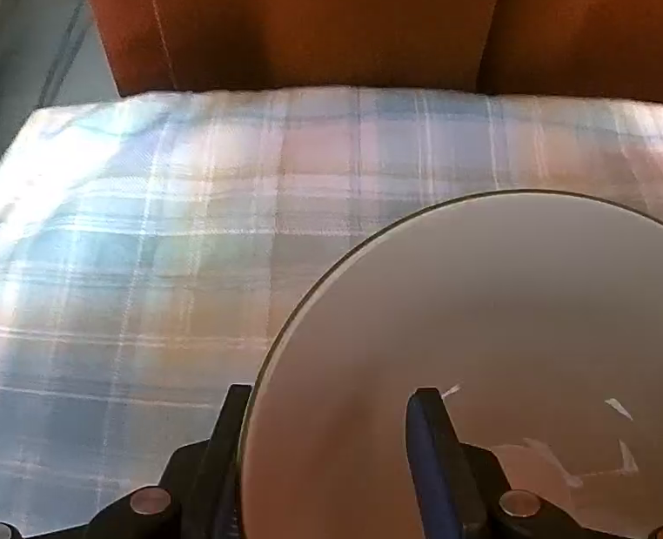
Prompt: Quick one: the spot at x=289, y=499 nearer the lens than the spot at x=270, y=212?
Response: yes

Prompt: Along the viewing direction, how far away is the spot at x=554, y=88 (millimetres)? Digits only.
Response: 263

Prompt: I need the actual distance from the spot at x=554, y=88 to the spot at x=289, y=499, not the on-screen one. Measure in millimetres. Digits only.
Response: 255

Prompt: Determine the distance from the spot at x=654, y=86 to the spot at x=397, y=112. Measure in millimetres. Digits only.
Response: 162

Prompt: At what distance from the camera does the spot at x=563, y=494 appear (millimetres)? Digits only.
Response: 130

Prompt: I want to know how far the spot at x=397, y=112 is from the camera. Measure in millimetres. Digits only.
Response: 243

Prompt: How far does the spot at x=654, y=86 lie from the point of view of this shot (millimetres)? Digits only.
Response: 259

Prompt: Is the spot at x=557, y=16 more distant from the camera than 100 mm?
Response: yes

